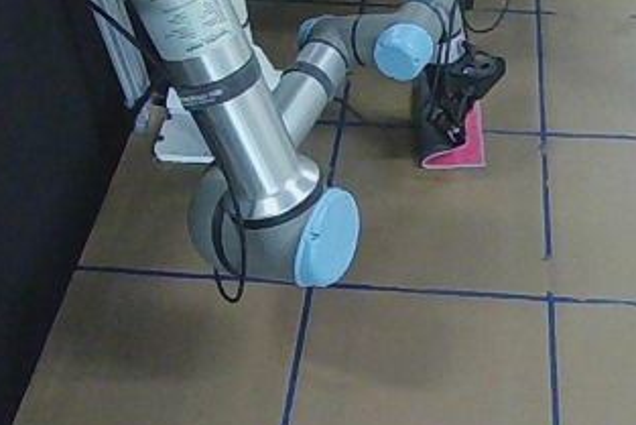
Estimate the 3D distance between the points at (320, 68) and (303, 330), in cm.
40.1
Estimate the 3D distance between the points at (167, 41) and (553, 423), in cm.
73.2
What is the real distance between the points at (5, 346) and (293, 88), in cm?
65.7
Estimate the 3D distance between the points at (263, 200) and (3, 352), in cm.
69.0
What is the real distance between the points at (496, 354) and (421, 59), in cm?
45.5
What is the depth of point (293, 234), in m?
0.840
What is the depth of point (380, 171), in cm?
140.5
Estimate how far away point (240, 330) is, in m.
1.197
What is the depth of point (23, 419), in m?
1.111
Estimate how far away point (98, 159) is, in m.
1.539
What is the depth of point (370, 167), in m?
1.411
